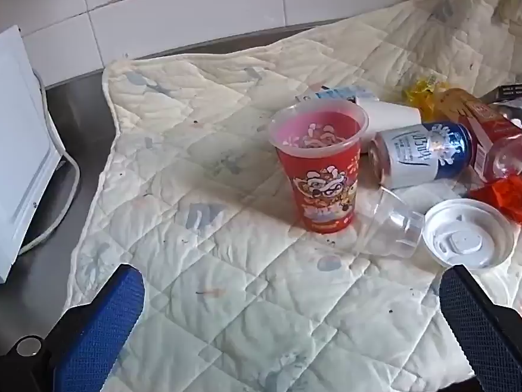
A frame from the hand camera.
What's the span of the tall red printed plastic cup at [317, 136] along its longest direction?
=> Roughly 0.125 m at its longest.
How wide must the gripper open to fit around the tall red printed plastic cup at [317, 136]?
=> Looks like 0.070 m.
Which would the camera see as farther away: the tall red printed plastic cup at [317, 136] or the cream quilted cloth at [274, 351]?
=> The tall red printed plastic cup, it's more distant.
